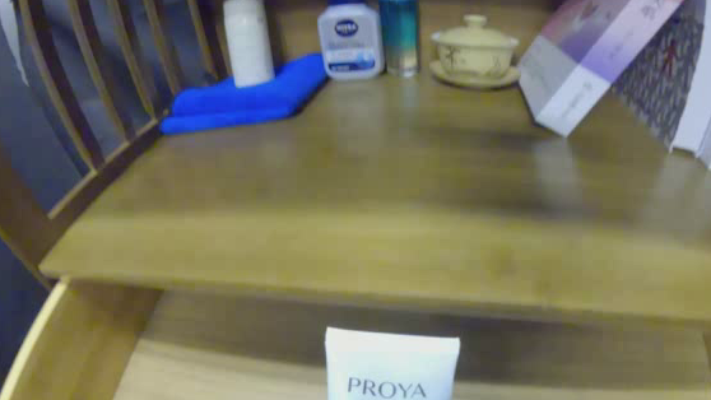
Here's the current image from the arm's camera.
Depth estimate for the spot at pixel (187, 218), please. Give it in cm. About 24.6 centimeters
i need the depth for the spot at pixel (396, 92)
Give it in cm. About 39.0 centimeters
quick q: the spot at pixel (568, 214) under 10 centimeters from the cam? No
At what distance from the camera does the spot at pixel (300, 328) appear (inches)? About 11.8 inches
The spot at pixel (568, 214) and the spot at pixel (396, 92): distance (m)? About 0.238 meters
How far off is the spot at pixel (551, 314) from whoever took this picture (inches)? About 6.1 inches
